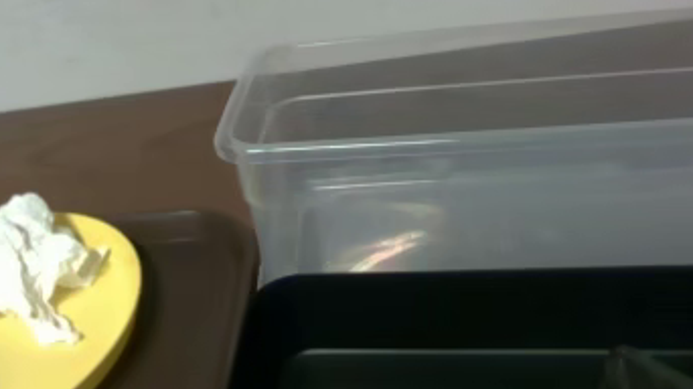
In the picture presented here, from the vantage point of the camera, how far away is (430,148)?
0.277 meters

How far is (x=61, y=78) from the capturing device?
59.3cm

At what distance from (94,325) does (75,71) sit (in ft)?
1.098

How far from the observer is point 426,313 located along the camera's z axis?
0.310 meters

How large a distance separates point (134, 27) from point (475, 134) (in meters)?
0.407

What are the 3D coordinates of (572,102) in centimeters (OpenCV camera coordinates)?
(12.7, -5.3, 39.1)

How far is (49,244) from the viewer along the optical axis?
1.176 feet

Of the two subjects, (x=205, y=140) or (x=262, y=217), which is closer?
(x=262, y=217)

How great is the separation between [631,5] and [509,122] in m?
0.302

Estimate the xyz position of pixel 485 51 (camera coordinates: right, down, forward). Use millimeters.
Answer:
(77, -81, 380)

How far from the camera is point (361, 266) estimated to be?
1.073 ft

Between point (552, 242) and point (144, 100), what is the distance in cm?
41.5

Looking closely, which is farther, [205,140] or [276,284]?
[205,140]

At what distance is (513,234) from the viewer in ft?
1.021

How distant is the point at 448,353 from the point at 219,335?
113 millimetres

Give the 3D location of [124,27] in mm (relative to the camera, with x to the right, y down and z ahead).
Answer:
(-202, -152, 574)

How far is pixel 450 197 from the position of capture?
0.298 metres

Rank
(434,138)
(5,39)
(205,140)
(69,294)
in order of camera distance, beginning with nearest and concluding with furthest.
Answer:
1. (434,138)
2. (69,294)
3. (205,140)
4. (5,39)

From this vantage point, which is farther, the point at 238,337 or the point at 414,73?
the point at 414,73

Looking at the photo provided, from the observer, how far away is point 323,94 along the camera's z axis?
38.6cm

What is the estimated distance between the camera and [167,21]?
576mm

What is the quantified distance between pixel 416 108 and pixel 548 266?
120mm

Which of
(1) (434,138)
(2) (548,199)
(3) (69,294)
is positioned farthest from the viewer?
(3) (69,294)
